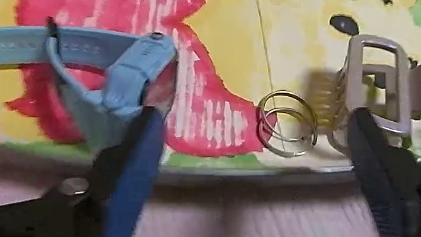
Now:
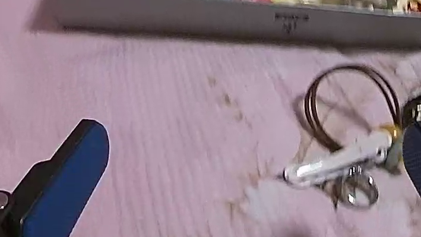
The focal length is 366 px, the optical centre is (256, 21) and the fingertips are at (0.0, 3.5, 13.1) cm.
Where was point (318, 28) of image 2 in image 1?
[294, 181]
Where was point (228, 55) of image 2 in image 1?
out of view
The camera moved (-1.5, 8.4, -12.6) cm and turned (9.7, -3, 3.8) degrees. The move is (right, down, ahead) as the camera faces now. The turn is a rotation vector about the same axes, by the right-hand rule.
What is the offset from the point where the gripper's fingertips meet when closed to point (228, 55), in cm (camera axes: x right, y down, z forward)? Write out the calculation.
In image 1: out of view, so can't triangulate
Estimated depth ≈ 22.8 cm
Right of the camera = (x − centre x) × depth ÷ focal length = (228 − 256) × 22.8 ÷ 366 = -1.7 cm
Down from the camera = (y − centre y) × depth ÷ focal length = (55 − 21) × 22.8 ÷ 366 = 2.1 cm
Offset = (right, down, depth) − fingertips = (-1.7, 2.1, 22.8) − (0.0, 3.5, 13.1) = (-1.7, -1.4, 9.7) cm
Between the fingers? no
